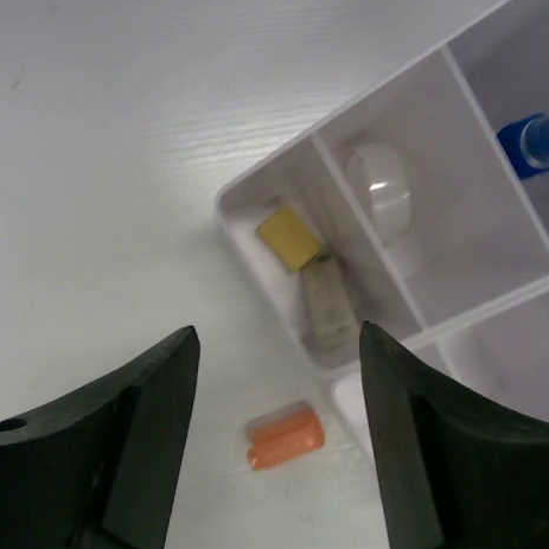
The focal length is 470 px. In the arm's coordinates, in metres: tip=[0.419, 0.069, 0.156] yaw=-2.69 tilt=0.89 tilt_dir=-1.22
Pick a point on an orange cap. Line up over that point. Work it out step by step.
Orange cap: pixel (283, 438)
Where the gripper would land: (260, 311)
Gap right in the image ≈ 0.012 m
Gap up in the image ≈ -0.071 m
Image right, in the arm's axes = (cos(yaw), sin(yaw)) = (cos(-2.69), sin(-2.69)) = (-0.900, -0.436)
Image up, in the arm's axes = (-sin(yaw), cos(yaw)) = (0.436, -0.900)
Move = gap right × image right + gap up × image up = 0.012 × (-0.900, -0.436) + (-0.071) × (0.436, -0.900) = (-0.042, 0.059) m
Goal = tip + move = (0.419, 0.069) + (-0.042, 0.059) = (0.377, 0.128) m
Length of the move = √((-0.042)² + 0.059²) = 0.072 m
Lined up already (within 0.02 m)? 0.072 ≥ 0.02, so no
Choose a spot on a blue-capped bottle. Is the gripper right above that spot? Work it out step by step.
Blue-capped bottle: pixel (548, 140)
Where the gripper would land: (260, 311)
Gap right in the image ≈ 0.095 m
Gap up in the image ≈ 0.065 m
Image right, in the arm's axes = (cos(yaw), sin(yaw)) = (cos(-2.69), sin(-2.69)) = (-0.900, -0.436)
Image up, in the arm's axes = (-sin(yaw), cos(yaw)) = (0.436, -0.900)
Move = gap right × image right + gap up × image up = 0.095 × (-0.900, -0.436) + 0.065 × (0.436, -0.900) = (-0.057, -0.100) m
Goal = tip + move = (0.419, 0.069) + (-0.057, -0.100) = (0.362, -0.031) m
Length of the move = √((-0.057)² + (-0.100)²) = 0.115 m
Lined up (within 0.02 m)? 0.115 ≥ 0.02, so no
